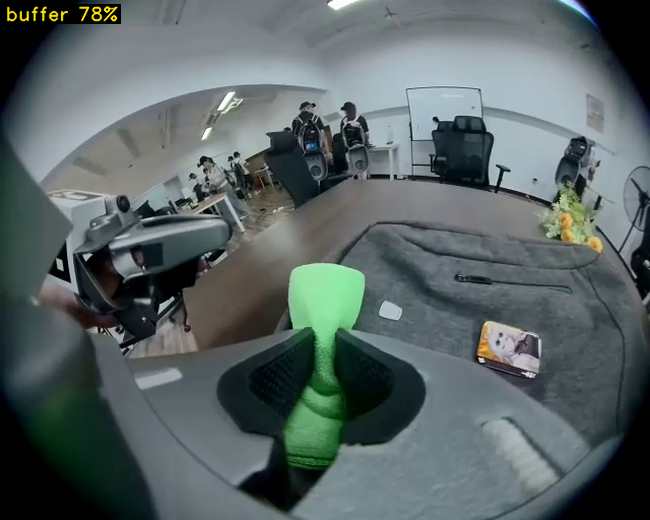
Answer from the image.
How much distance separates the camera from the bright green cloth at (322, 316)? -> 105 millimeters
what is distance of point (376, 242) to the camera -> 206 millimeters
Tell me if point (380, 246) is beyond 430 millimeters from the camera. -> no
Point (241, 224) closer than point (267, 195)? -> yes
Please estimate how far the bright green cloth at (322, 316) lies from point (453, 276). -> 156 millimeters
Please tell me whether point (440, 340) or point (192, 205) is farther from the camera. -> point (192, 205)
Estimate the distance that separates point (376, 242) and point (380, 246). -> 9 millimeters
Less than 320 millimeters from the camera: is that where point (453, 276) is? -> yes
